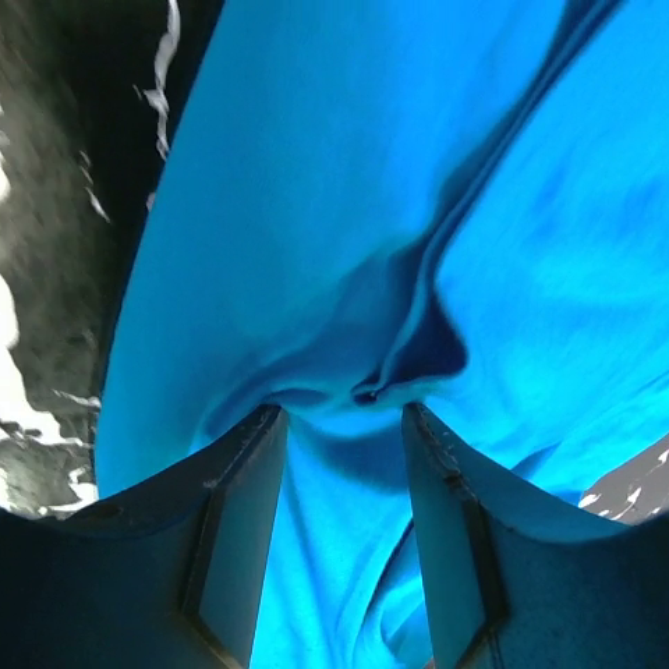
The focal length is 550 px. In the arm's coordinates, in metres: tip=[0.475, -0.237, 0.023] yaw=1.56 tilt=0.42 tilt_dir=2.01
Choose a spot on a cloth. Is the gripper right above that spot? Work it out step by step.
Cloth: pixel (361, 251)
Going straight down, the gripper lands at: (337, 406)
Error right in the image ≈ 0.007 m
Error up in the image ≈ 0.046 m
Image right, in the arm's axes = (cos(yaw), sin(yaw)) = (cos(1.56), sin(1.56)) = (0.011, 1.000)
Image up, in the arm's axes = (-sin(yaw), cos(yaw)) = (-1.000, 0.011)
Move = error right · image right + error up · image up = 0.007 · (0.011, 1.000) + 0.046 · (-1.000, 0.011) = (-0.046, 0.008) m
New position = tip + move = (0.475, -0.237) + (-0.046, 0.008) = (0.429, -0.229) m
Length of the move = √((-0.046)² + 0.008²) = 0.047 m
Lined up (within 0.02 m)? 0.047 ≥ 0.02, so no
